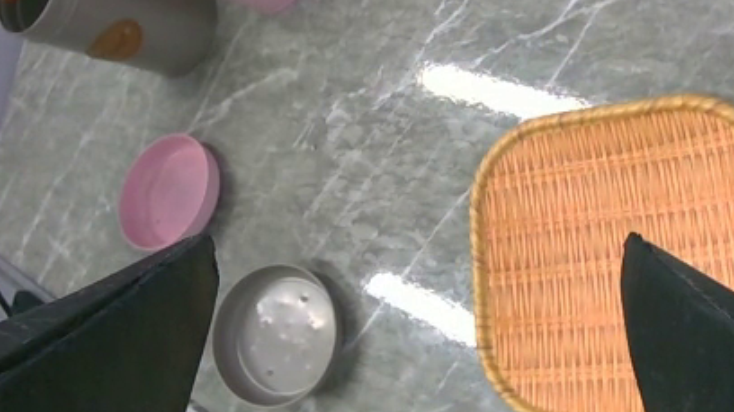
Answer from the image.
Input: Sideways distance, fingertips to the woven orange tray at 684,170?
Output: right by 15.0 centimeters
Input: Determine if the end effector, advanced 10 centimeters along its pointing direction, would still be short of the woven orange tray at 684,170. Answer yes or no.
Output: yes
